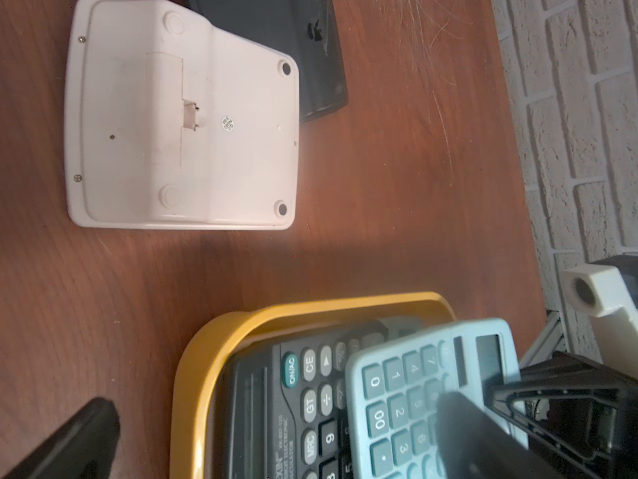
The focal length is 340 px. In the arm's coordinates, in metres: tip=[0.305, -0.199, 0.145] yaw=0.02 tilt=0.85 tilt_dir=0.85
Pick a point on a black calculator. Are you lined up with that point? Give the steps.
Black calculator: pixel (275, 424)
Where the gripper would land if lowered vertically: (143, 329)
Error right in the picture ≈ 0.052 m
Error up in the picture ≈ -0.043 m
Picture right, in the arm's axes = (cos(yaw), sin(yaw)) = (cos(0.02), sin(0.02)) = (1.000, 0.020)
Picture up, in the arm's axes = (-sin(yaw), cos(yaw)) = (-0.020, 1.000)
Move = error right * picture right + error up * picture up = 0.052 * (1.000, 0.020) + (-0.043) * (-0.020, 1.000) = (0.053, -0.042) m
New position = tip + move = (0.305, -0.199) + (0.053, -0.042) = (0.358, -0.241) m
Distance to move = sqrt(0.053^2 + (-0.042)^2) = 0.068 m
Lined up (within 0.02 m)? 0.068 >= 0.02, so no
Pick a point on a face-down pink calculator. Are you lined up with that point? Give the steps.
Face-down pink calculator: pixel (180, 112)
Where the gripper would land if lowered vertically: (143, 329)
Error right in the picture ≈ 0.003 m
Error up in the picture ≈ 0.113 m
Picture right, in the arm's axes = (cos(yaw), sin(yaw)) = (cos(0.02), sin(0.02)) = (1.000, 0.020)
Picture up, in the arm's axes = (-sin(yaw), cos(yaw)) = (-0.020, 1.000)
Move = error right * picture right + error up * picture up = 0.003 * (1.000, 0.020) + 0.113 * (-0.020, 1.000) = (0.001, 0.113) m
New position = tip + move = (0.305, -0.199) + (0.001, 0.113) = (0.306, -0.086) m
Distance to move = sqrt(0.001^2 + 0.113^2) = 0.113 m
Lined up (within 0.02 m)? 0.113 >= 0.02, so no
